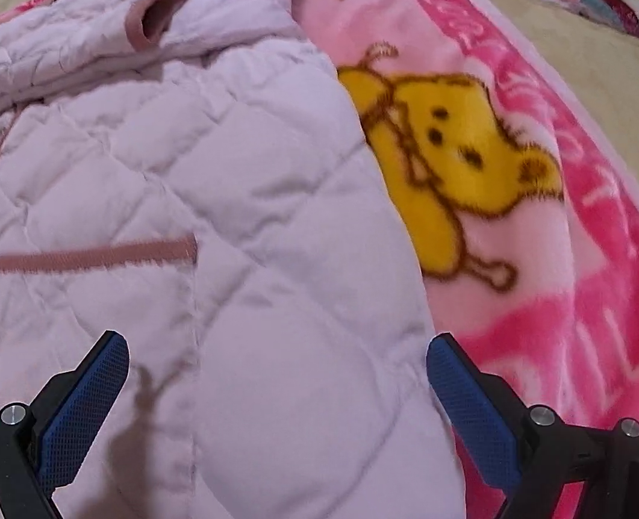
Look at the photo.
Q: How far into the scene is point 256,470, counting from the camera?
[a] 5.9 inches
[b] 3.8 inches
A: [b] 3.8 inches
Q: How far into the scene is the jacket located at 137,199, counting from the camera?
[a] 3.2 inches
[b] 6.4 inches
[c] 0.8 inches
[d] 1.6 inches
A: [b] 6.4 inches
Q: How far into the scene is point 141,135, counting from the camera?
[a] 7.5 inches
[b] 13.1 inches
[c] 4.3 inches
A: [a] 7.5 inches
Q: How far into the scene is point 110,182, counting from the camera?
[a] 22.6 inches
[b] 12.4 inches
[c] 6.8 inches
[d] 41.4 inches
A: [c] 6.8 inches
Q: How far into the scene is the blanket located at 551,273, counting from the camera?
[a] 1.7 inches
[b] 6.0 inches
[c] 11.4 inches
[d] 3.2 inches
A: [b] 6.0 inches
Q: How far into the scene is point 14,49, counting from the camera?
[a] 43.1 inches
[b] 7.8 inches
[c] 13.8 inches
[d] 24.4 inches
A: [b] 7.8 inches
